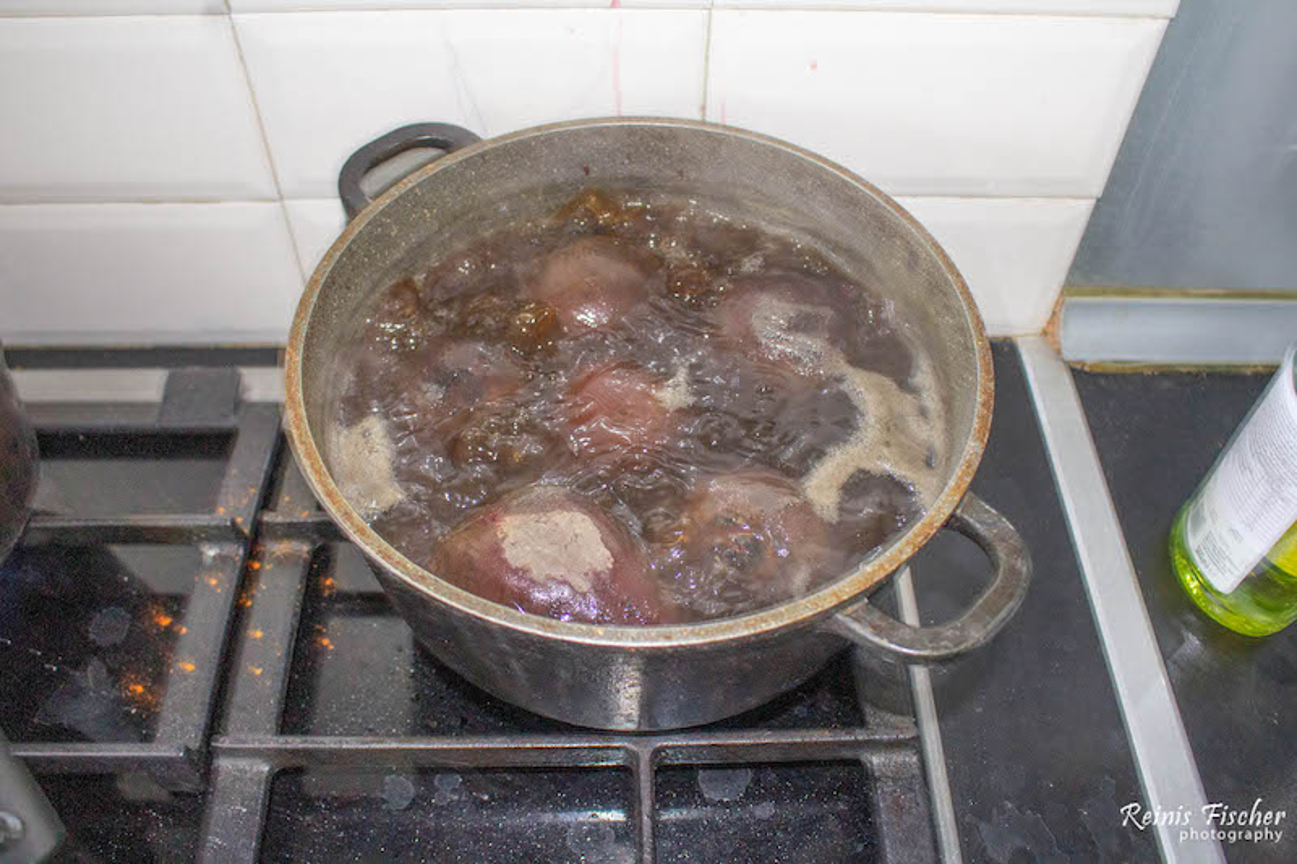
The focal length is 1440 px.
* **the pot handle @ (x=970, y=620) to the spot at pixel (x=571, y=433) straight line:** 0.199 m.
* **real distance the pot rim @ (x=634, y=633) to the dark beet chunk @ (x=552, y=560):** 0.068 m.
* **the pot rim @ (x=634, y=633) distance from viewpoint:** 0.528 m.
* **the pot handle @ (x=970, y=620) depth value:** 0.561 m.
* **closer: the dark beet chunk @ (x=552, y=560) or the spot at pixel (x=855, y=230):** The dark beet chunk @ (x=552, y=560).
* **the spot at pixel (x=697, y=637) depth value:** 0.528 m.
